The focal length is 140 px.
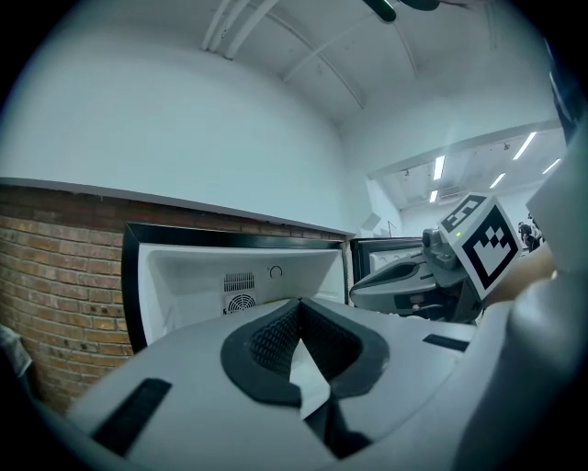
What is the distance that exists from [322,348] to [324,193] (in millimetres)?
1259

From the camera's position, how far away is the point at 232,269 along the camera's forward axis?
362 mm

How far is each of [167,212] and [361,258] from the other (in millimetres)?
785

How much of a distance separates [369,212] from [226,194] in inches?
55.98

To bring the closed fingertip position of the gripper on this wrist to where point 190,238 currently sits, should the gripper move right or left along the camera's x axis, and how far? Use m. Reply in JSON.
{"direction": "left", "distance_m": 0.135}

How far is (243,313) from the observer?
0.082 metres

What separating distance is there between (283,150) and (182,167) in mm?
699

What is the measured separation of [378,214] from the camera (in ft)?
5.019

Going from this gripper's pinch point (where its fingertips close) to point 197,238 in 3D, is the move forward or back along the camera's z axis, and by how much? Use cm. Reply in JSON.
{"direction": "forward", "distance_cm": 4.1}

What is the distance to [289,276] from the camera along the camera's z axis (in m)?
0.464

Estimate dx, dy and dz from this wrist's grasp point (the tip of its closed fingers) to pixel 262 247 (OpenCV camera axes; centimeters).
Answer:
(-5.9, -3.0, 10.0)

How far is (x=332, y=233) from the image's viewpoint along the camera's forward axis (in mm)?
1416

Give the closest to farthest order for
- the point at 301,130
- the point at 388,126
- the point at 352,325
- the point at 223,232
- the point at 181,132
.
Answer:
the point at 352,325 → the point at 223,232 → the point at 181,132 → the point at 301,130 → the point at 388,126

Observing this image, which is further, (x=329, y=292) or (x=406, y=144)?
(x=406, y=144)

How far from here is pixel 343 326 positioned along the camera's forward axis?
0.066m

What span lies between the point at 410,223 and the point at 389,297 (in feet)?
19.934

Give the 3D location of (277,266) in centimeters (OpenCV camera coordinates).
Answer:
(-5.9, 11.4, 46.0)

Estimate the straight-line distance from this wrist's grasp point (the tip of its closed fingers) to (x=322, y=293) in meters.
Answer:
0.297

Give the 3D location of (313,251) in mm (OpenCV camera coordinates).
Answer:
(39, 40, 289)

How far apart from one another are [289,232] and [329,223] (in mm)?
394

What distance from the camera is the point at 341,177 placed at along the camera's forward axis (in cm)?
155.9

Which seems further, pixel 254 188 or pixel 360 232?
pixel 360 232

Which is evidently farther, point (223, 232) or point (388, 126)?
point (388, 126)

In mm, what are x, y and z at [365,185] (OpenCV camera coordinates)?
(825, -562, 1496)

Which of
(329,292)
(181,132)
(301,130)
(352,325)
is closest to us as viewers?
(352,325)

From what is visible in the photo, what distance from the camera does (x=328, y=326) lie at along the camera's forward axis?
0.074m

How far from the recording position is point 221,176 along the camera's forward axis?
1.998 feet
